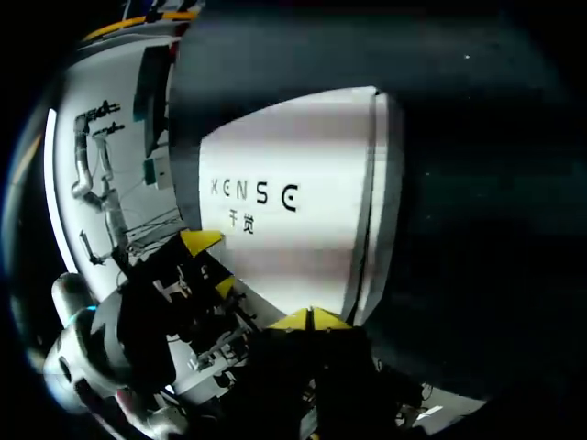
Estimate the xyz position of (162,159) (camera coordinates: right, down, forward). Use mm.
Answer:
(-1907, -1010, 1868)

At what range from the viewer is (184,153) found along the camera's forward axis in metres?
0.362

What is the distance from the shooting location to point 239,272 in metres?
0.166

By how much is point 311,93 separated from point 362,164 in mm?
99

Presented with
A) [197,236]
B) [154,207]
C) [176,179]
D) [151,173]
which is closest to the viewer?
[197,236]

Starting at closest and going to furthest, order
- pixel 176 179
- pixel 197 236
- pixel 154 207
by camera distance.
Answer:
pixel 197 236
pixel 176 179
pixel 154 207

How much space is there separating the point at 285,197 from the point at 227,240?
0.297 feet

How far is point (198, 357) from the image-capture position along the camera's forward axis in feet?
7.652

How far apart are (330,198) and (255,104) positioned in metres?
0.160

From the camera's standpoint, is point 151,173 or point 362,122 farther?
point 151,173

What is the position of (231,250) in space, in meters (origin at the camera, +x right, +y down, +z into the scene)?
(-0.069, 0.014, 0.167)

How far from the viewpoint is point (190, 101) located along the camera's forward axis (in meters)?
0.276

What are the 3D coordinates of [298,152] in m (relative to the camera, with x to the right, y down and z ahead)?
(-0.004, -0.045, 0.097)

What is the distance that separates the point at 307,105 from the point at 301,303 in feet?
0.395

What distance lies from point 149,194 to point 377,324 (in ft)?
9.727

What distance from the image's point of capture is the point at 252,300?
8.012 feet

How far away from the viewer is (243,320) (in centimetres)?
268.6

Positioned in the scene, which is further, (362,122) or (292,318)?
(292,318)

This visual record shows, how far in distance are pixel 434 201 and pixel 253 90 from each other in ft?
0.673

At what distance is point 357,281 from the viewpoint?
101mm

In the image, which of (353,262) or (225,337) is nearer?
(353,262)

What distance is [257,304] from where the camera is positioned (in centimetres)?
239.1

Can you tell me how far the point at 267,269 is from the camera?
0.137 metres
